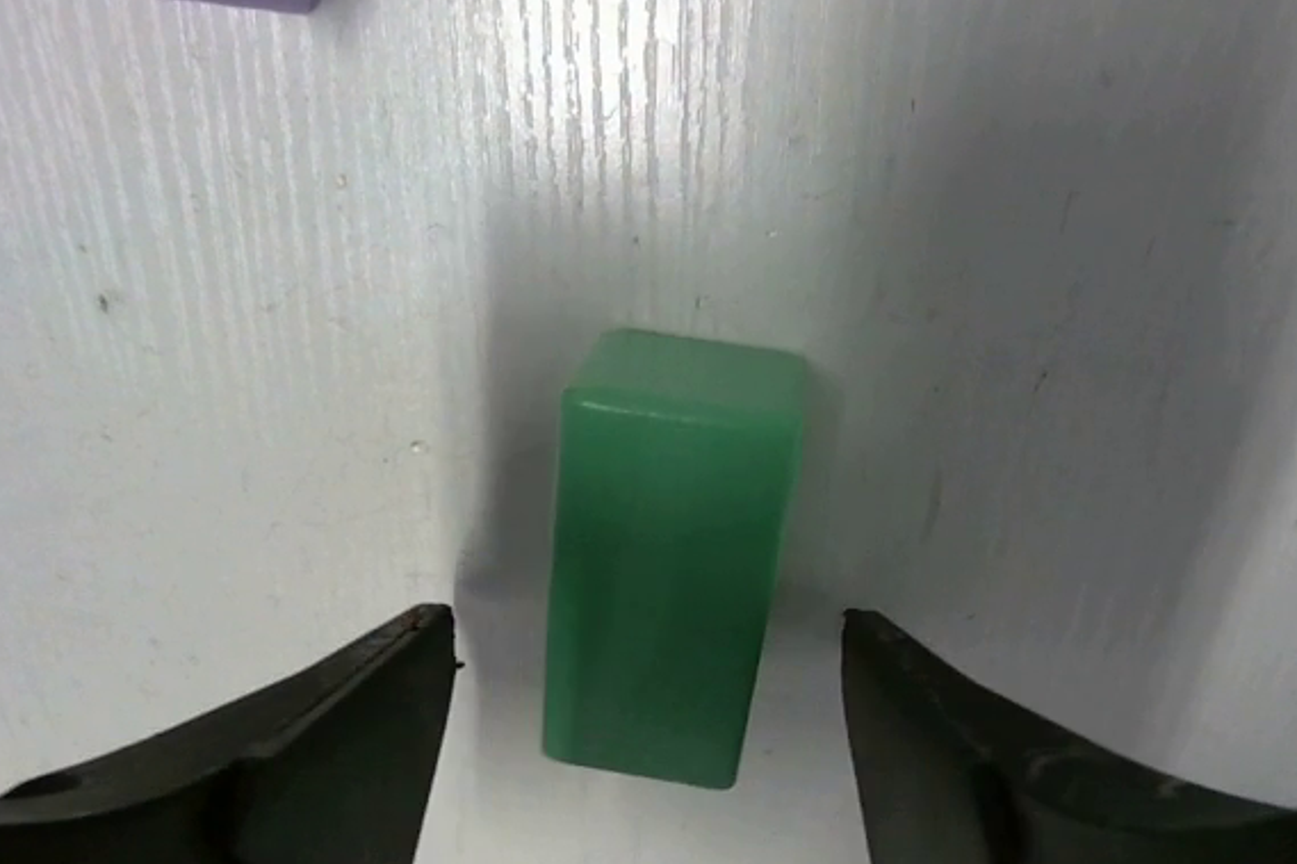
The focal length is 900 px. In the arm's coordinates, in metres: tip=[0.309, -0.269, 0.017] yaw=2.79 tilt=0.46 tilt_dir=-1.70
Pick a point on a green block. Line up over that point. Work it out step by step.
Green block: pixel (666, 555)
Where the gripper would land: (643, 629)
Gap right in the picture ≈ 0.007 m
Gap up in the picture ≈ 0.026 m
Picture right, in the arm's axes = (cos(yaw), sin(yaw)) = (cos(2.79), sin(2.79)) = (-0.939, 0.344)
Picture up, in the arm's axes = (-sin(yaw), cos(yaw)) = (-0.344, -0.939)
Move = gap right · picture right + gap up · picture up = 0.007 · (-0.939, 0.344) + 0.026 · (-0.344, -0.939) = (-0.016, -0.022) m
Goal = tip + move = (0.309, -0.269) + (-0.016, -0.022) = (0.293, -0.291) m
Distance to move = √((-0.016)² + (-0.022)²) = 0.027 m
Lined up before moving (within 0.02 m)? 0.027 ≥ 0.02, so no
